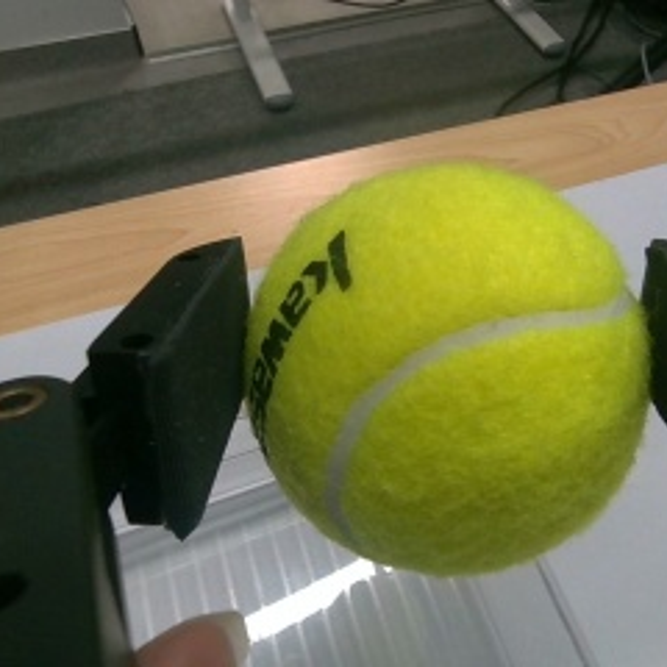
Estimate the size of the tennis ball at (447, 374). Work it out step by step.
Real span ≈ 5.5 cm
Edge pixels: (447, 165), (447, 573)
Span in the image = 573 − 165 = 408 px
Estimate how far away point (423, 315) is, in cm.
6.7
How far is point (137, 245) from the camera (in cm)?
36.4
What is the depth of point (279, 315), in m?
0.076
